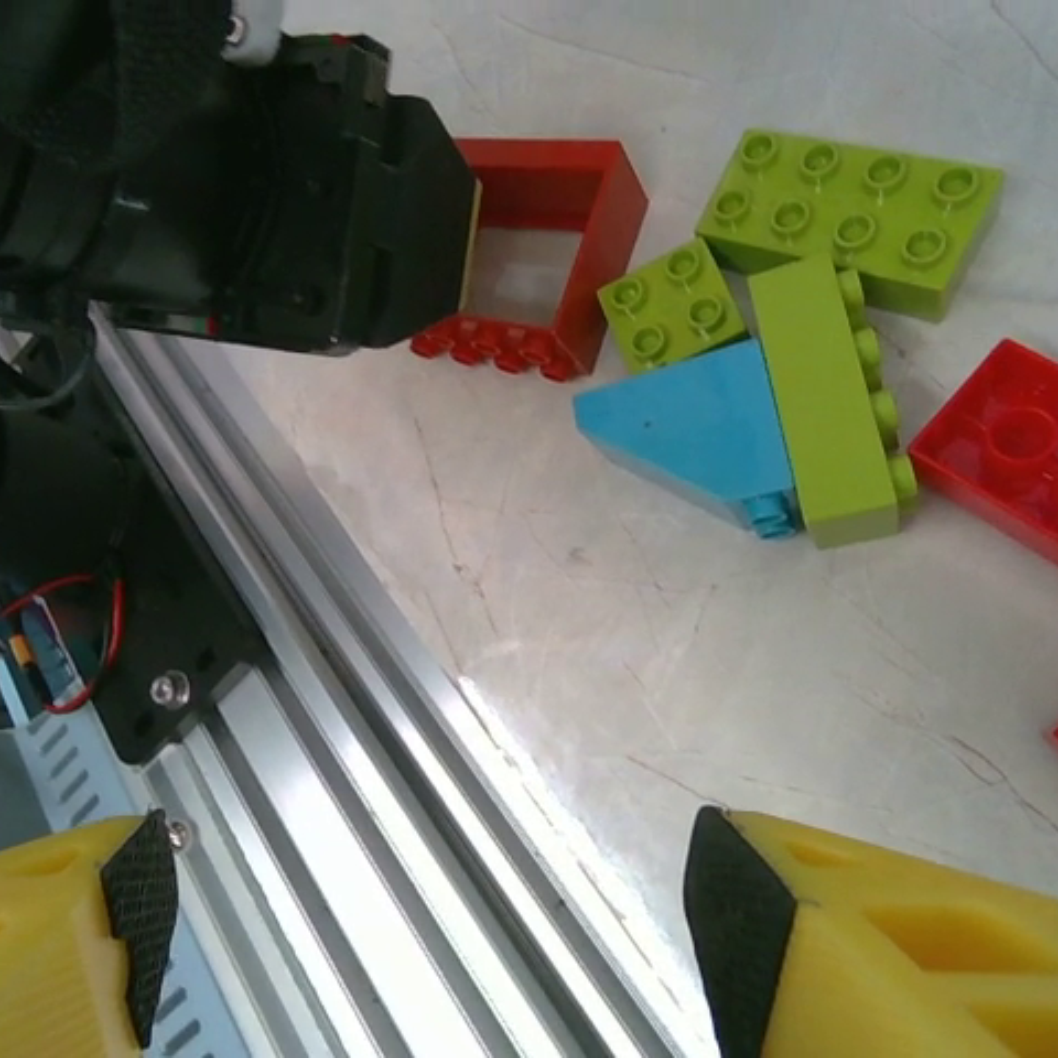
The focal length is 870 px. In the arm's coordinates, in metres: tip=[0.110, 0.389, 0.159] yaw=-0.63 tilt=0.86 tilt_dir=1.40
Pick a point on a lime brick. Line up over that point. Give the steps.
Lime brick: at (902, 219)
Where the gripper would land: (698, 816)
Offset right in the picture ≈ 0.067 m
Offset up in the picture ≈ 0.138 m
Picture right, in the arm's axes = (cos(yaw), sin(yaw)) = (cos(-0.63), sin(-0.63)) = (0.808, -0.589)
Picture up, in the arm's axes = (-sin(yaw), cos(yaw)) = (0.589, 0.808)
Move = offset right × picture right + offset up × picture up = 0.067 × (0.808, -0.589) + 0.138 × (0.589, 0.808) = (0.135, 0.072) m
Target = tip + move = (0.110, 0.389) + (0.135, 0.072) = (0.245, 0.461) m
Distance to move = √(0.135² + 0.072²) = 0.153 m
Already lined up (within 0.02 m)? 0.153 ≥ 0.02, so no
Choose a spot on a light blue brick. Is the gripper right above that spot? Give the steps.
Light blue brick: at (693, 424)
Where the gripper would land: (698, 816)
Offset right in the picture ≈ 0.014 m
Offset up in the picture ≈ 0.092 m
Picture right, in the arm's axes = (cos(yaw), sin(yaw)) = (cos(-0.63), sin(-0.63)) = (0.808, -0.589)
Picture up, in the arm's axes = (-sin(yaw), cos(yaw)) = (0.589, 0.808)
Move = offset right × picture right + offset up × picture up = 0.014 × (0.808, -0.589) + 0.092 × (0.589, 0.808) = (0.065, 0.066) m
Target = tip + move = (0.110, 0.389) + (0.065, 0.066) = (0.175, 0.455) m
Distance to move = √(0.065² + 0.066²) = 0.093 m
Lined up (within 0.02 m)? 0.093 ≥ 0.02, so no
